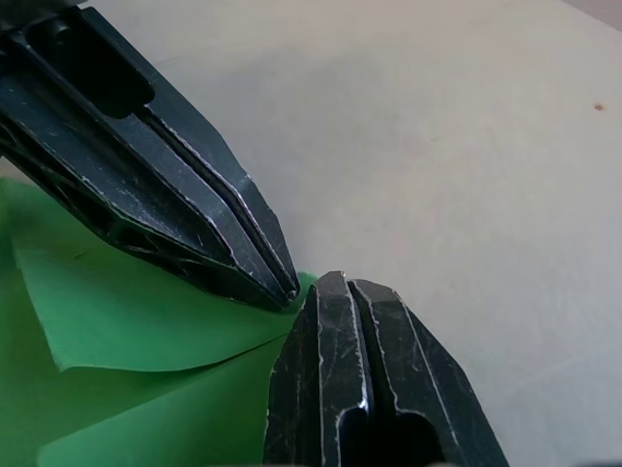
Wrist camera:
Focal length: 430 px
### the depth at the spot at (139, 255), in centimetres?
I'd estimate 9.6 centimetres.

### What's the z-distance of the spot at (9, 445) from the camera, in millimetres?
Approximately 82 millimetres.

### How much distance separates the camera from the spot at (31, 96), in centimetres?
Somewhere near 8.4 centimetres.

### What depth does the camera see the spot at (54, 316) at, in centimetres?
I'd estimate 9.1 centimetres.

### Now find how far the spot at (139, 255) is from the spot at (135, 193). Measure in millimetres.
Estimated: 17 millimetres.

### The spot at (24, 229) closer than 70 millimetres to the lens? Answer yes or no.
no

